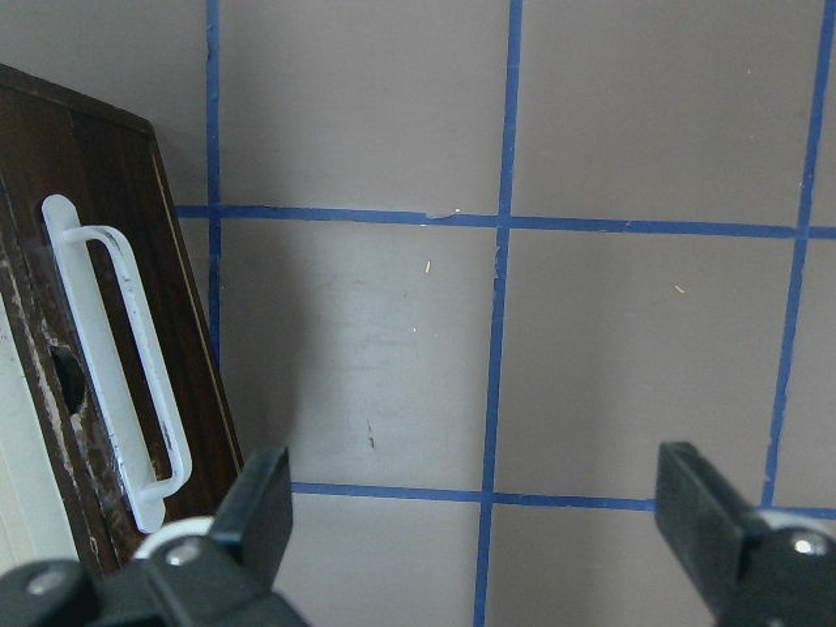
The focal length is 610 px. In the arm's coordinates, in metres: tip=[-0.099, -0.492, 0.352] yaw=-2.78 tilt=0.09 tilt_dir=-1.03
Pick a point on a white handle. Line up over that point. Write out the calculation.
White handle: at (146, 493)
Spot straight below the gripper: (459, 309)
Gap right in the picture ≈ -0.186 m
Gap up in the picture ≈ -0.089 m
Picture right, in the arm's axes = (cos(yaw), sin(yaw)) = (cos(-2.78), sin(-2.78)) = (-0.935, -0.354)
Picture up, in the arm's axes = (-sin(yaw), cos(yaw)) = (0.354, -0.935)
Move = gap right · picture right + gap up · picture up = -0.186 · (-0.935, -0.354) + (-0.089) · (0.354, -0.935) = (0.142, 0.149) m
Target = tip + move = (-0.099, -0.492) + (0.142, 0.149) = (0.043, -0.343) m
Length of the move = √(0.142² + 0.149²) = 0.206 m
Lined up already (within 0.02 m)? 0.206 ≥ 0.02, so no
